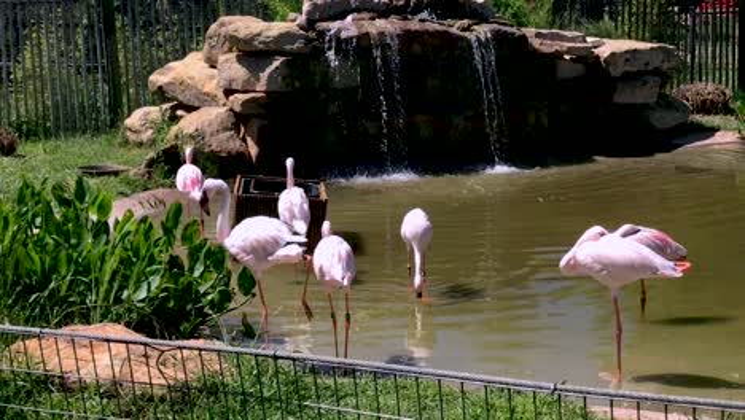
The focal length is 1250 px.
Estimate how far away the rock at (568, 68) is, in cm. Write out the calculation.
Edge pixels: (555, 69), (585, 69)
Real size ≈ 32.8 cm
Size in the image = 585 - 555 = 30 px
Depth = focal length · real size / size in the image = 1250 · 32.8 / 30 = 1366.7 cm
